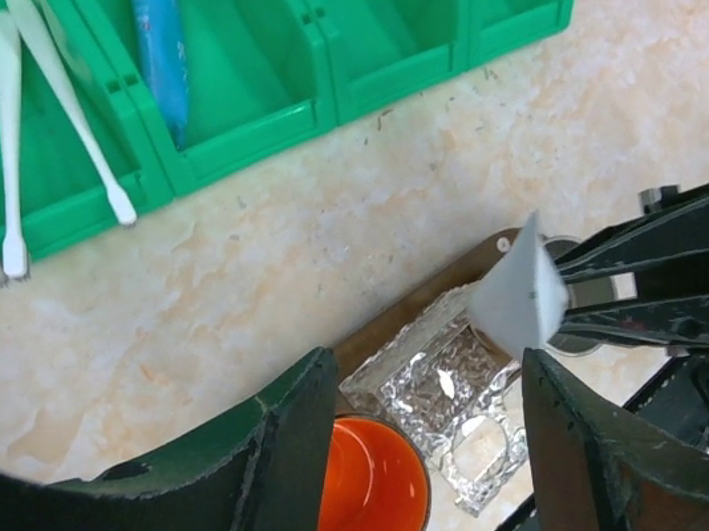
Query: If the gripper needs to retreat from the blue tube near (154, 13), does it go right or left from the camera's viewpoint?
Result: right
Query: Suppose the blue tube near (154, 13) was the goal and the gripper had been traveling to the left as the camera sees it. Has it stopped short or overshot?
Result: stopped short
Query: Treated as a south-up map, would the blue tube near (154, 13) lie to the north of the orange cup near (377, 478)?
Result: no
